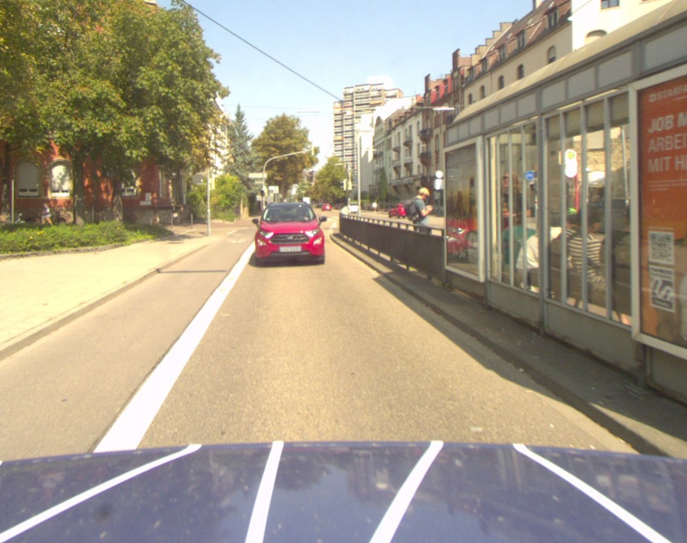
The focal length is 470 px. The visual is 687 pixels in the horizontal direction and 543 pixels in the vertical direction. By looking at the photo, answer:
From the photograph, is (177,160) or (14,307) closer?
(14,307)

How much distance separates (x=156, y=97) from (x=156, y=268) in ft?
25.9

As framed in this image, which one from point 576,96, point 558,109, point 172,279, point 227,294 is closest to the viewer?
point 576,96

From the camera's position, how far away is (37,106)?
12.9 metres

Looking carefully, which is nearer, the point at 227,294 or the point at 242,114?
the point at 227,294

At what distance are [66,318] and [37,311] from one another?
0.72 meters

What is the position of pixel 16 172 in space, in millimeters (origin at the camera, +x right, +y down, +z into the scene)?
(-21287, -6255, 27166)

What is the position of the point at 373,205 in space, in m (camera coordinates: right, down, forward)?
(4.30, -11.08, 78.57)

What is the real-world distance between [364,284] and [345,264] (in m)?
3.15

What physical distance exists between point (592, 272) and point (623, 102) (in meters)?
1.63

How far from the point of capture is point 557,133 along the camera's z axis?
462 cm

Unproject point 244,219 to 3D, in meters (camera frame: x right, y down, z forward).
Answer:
(-9.22, -4.66, 41.39)

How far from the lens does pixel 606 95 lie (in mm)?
3854

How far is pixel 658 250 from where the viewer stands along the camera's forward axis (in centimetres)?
345

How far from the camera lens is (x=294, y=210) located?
1335 centimetres

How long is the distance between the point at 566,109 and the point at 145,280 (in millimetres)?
8582

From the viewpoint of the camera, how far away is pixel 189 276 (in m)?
11.0

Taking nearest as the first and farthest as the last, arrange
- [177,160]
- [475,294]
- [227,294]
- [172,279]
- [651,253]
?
[651,253]
[475,294]
[227,294]
[172,279]
[177,160]

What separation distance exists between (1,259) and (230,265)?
19.1 feet

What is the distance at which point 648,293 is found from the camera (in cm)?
360

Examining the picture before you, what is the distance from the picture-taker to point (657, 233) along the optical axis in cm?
344

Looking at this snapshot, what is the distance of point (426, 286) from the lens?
8.97 meters

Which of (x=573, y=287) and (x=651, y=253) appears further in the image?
(x=573, y=287)
